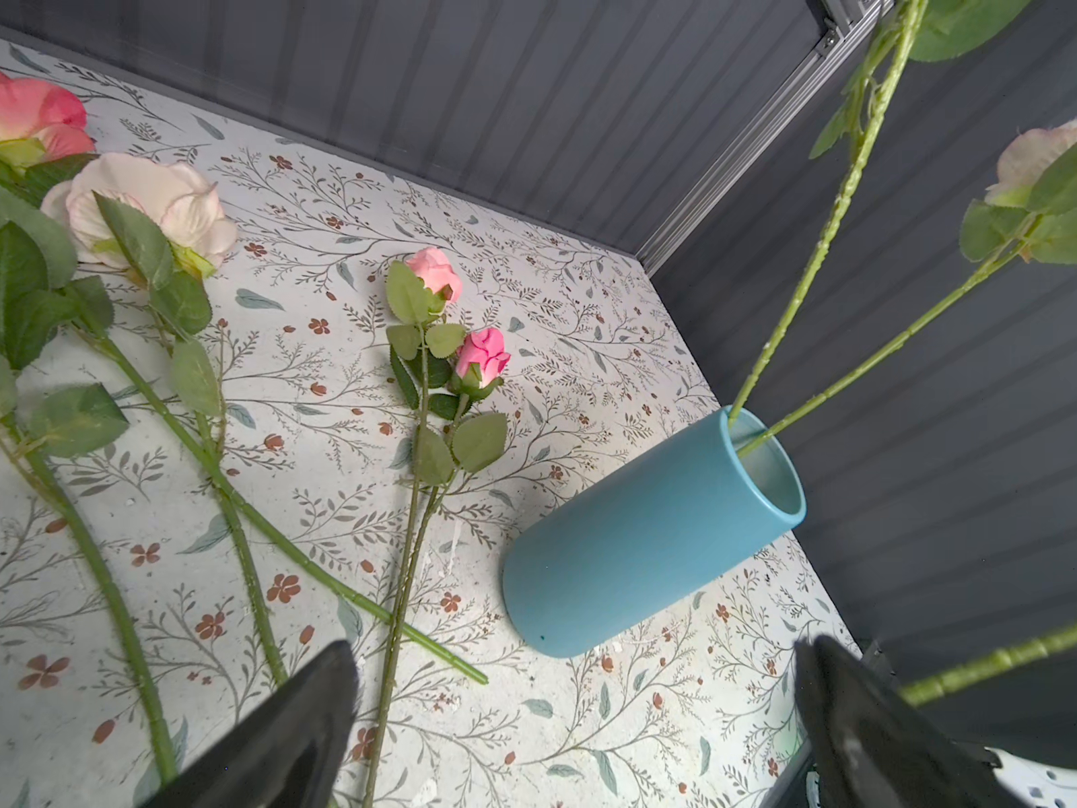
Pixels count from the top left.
From the flower stem @ [42, 481] to the blue vase @ [693, 506] it is 33.3cm.
The maximum extent of the blue vase @ [693, 506] is roughly 22.0cm.
